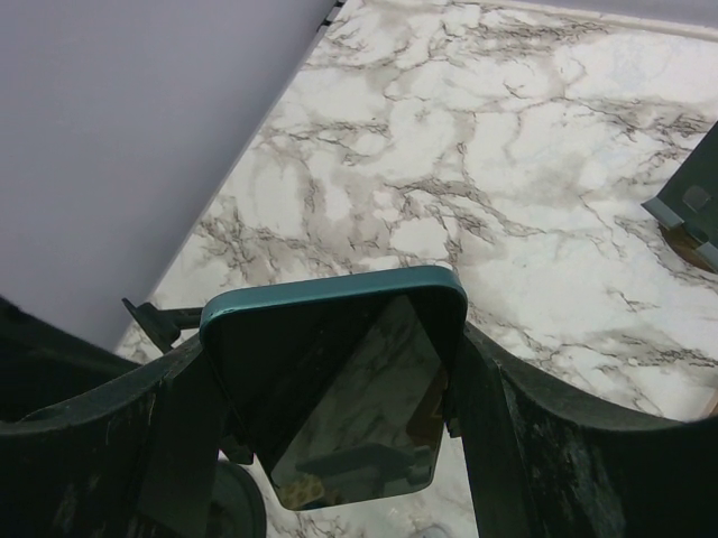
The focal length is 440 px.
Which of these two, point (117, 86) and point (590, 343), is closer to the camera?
point (590, 343)

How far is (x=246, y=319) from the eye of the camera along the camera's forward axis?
10.7 cm

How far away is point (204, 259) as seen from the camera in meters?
0.514

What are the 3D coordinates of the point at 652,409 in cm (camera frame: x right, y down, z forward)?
(19.5, 9.3, 29.2)

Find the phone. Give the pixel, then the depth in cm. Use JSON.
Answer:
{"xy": [331, 370], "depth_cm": 12.6}

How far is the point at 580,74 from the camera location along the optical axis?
385mm

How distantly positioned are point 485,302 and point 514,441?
0.286 meters

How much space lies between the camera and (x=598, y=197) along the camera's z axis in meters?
0.347

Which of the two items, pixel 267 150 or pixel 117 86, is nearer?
pixel 117 86

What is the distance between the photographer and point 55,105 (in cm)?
41.5

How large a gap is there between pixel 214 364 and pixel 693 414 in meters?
0.310

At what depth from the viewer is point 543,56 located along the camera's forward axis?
0.406 metres

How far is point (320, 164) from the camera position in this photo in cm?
48.1

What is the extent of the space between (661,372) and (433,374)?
0.805 ft

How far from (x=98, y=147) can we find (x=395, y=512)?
456 mm

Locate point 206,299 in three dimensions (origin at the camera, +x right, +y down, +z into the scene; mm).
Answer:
(-174, 32, 493)

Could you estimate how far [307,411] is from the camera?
0.138m
